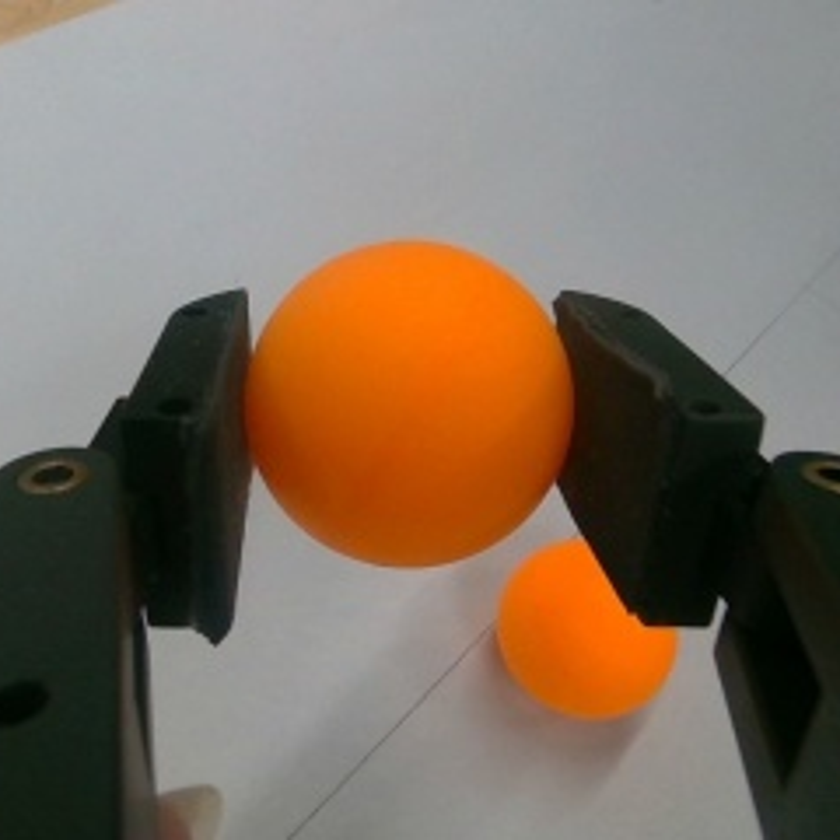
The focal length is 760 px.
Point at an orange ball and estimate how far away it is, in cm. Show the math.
Pixel: (586, 656)
Endpoints: (516, 577), (642, 703)
Size in pixels = sqrt((642 - 516)**2 + (703 - 577)**2) = 178 px
Actual size ~ 3.7 cm
Distance from the camera = focal length * actual size / size in pixels = 760 * 3.7 / 178 = 15.8 cm
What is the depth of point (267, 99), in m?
0.31
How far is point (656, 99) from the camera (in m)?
0.34
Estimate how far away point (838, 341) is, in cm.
26.7
